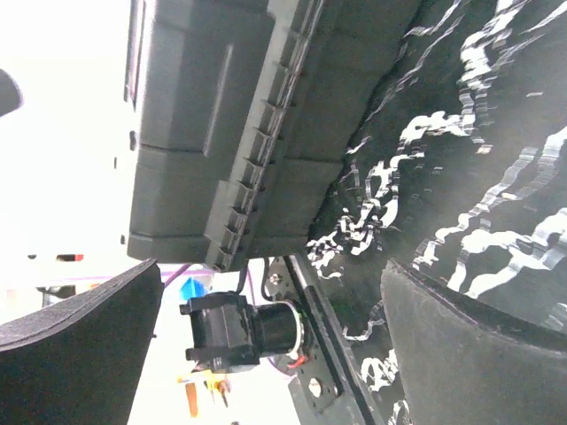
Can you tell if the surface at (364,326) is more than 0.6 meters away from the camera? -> No.
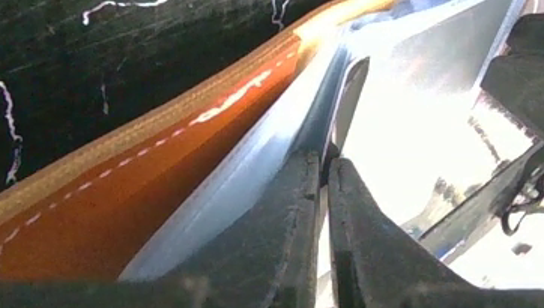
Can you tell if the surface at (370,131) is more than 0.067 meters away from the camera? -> Yes.
